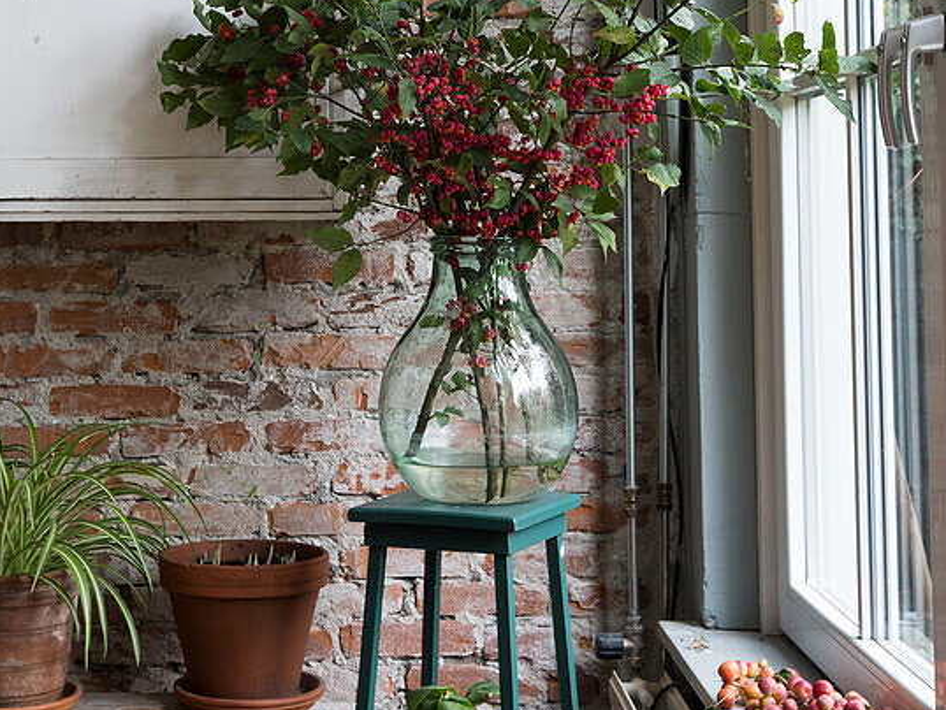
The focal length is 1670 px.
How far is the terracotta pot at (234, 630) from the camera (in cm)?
278.3
